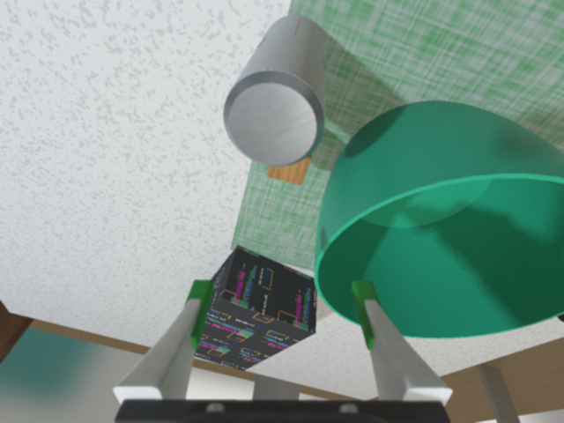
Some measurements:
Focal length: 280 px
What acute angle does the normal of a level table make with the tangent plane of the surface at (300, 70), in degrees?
0

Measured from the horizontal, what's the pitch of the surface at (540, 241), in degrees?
85

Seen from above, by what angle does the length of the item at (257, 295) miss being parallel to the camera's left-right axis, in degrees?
60

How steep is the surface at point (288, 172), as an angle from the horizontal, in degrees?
0

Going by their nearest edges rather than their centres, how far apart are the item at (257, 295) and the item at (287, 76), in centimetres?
25.4

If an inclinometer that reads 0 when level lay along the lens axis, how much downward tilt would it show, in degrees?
45

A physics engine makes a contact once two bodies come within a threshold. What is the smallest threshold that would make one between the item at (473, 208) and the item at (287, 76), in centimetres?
4.8

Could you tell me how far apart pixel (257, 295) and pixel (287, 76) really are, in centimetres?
32.7

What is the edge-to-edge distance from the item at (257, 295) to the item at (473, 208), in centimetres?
13.8

